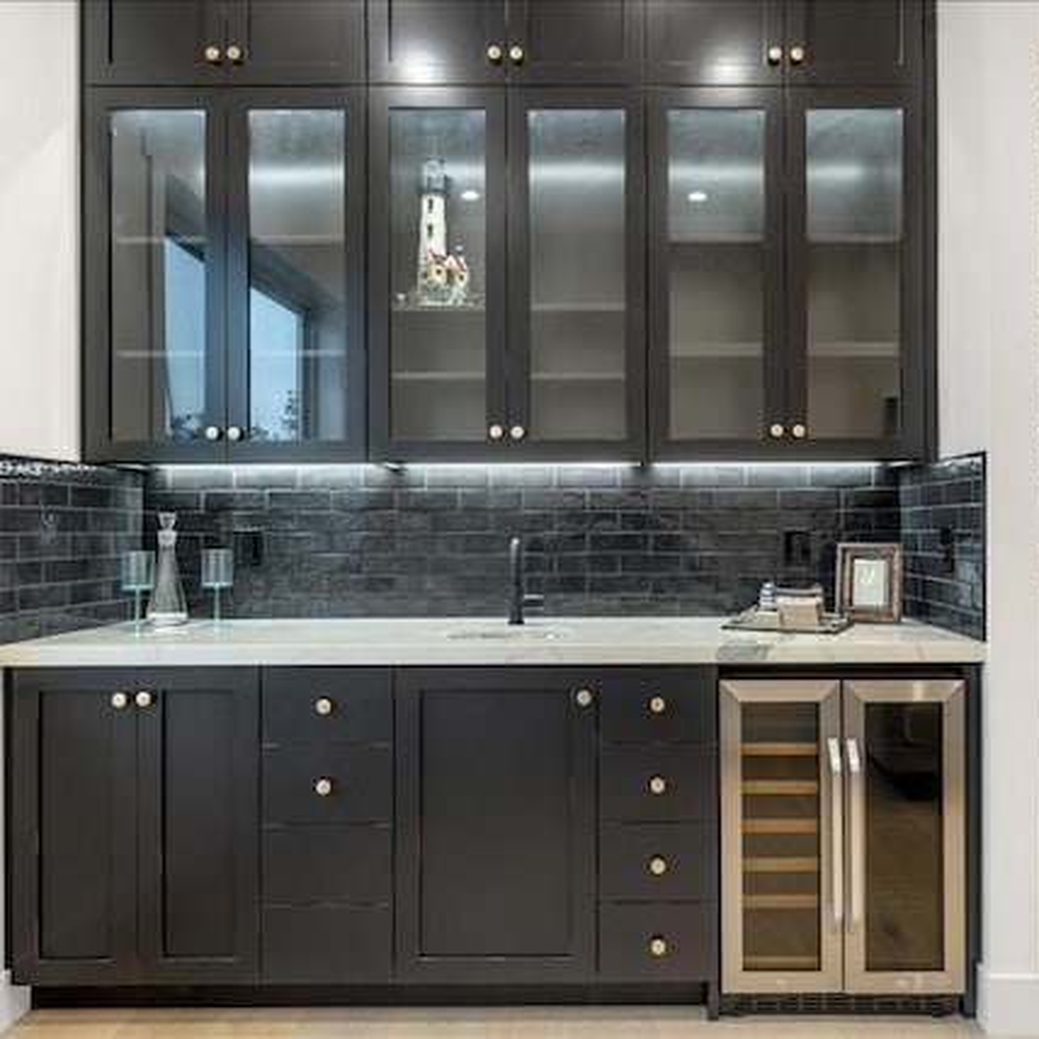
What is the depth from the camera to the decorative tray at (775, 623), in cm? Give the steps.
Edges: (725, 620), (851, 625)
Actual size parallel to the image plane ≈ 34.7 cm
Size in the image = √((851 − 725)² + (625 − 620)²) = 126 px
Focal length ≈ 1010 px
Distance = focal length × actual size / size in the image = 1010 × 34.7 / 126 = 278.2 cm
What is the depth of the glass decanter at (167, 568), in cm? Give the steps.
Edges: (167, 511), (167, 627)
Actual size parallel to the image plane ≈ 33.2 cm
Size in the image = 627 − 511 = 116 px
Distance = focal length × actual size / size in the image = 1010 × 33.2 / 116 = 289.1 cm
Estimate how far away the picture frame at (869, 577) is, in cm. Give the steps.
Edges: (869, 541), (869, 622)
Actual size parallel to the image plane ≈ 23.7 cm
Size in the image = 622 − 541 = 81 px
Distance = focal length × actual size / size in the image = 1010 × 23.7 / 81 = 295.5 cm
